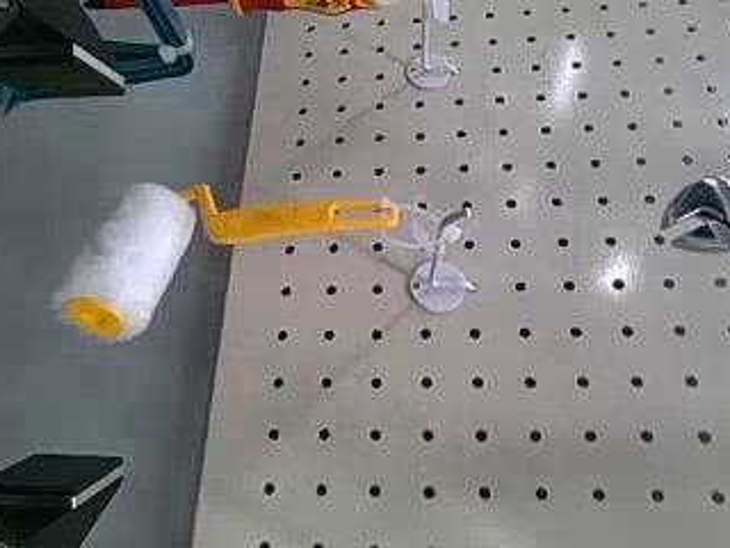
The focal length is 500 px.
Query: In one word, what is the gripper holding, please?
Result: Nothing
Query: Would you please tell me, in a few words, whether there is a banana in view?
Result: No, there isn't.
Query: Please report the distance between the lens and the roller at [131, 259].
Result: 0.229 meters.
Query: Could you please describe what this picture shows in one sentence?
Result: A small roller with a fluffy white cover and a yellow handle hangs from a hook on a light-coloured pegboard, with dark gripper parts visible at the left edge.
